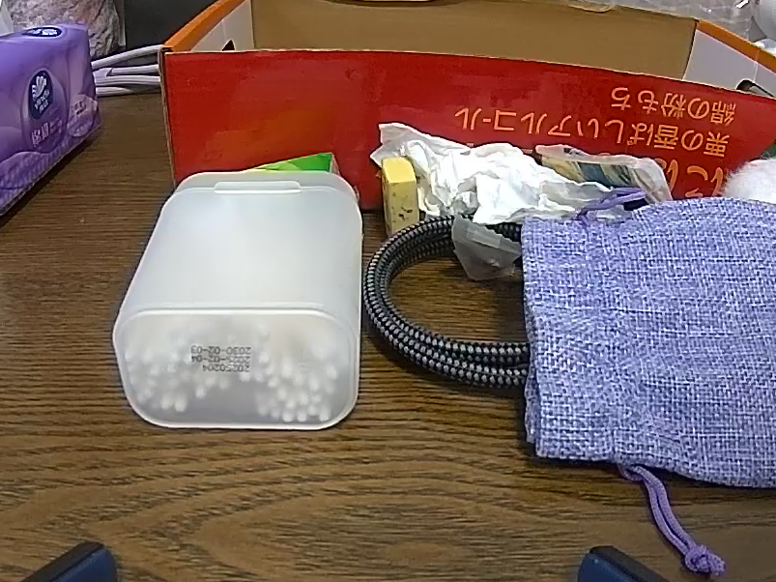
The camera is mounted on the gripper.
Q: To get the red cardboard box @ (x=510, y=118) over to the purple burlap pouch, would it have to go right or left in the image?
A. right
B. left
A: A. right
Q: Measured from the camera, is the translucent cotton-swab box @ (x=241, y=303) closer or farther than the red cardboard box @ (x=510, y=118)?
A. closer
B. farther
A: A. closer
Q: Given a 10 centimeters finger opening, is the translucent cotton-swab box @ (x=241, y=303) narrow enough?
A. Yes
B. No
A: A. Yes
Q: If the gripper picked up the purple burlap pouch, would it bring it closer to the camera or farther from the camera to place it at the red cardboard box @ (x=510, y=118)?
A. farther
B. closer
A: A. farther
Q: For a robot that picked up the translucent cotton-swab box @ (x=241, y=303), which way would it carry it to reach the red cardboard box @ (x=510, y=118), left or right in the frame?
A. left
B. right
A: B. right
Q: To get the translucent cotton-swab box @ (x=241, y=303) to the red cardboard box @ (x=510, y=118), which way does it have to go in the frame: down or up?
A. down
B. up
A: B. up
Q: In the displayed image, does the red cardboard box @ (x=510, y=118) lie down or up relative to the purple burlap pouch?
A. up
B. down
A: A. up
